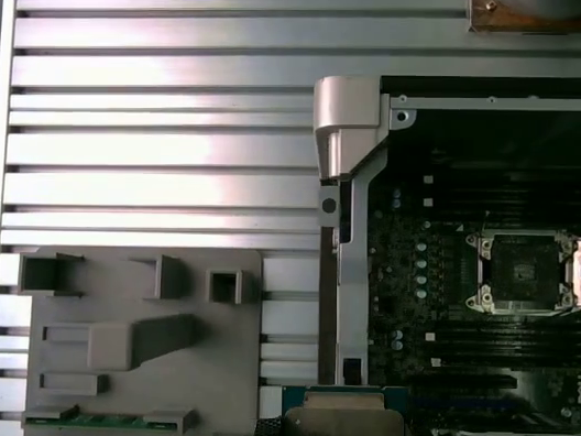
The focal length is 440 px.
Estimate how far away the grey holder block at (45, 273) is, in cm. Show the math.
True size ≈ 4.5 cm
Opposite edges: (19, 272), (72, 276)
Apparent size = √((72 − 19)² + (276 − 272)²) = 53 px
Depth = focal length × true size ÷ apparent size = 440 × 4.5 ÷ 53 = 37.4 cm
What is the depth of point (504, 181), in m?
0.39
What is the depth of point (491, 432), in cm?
30.8
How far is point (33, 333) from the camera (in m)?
0.41
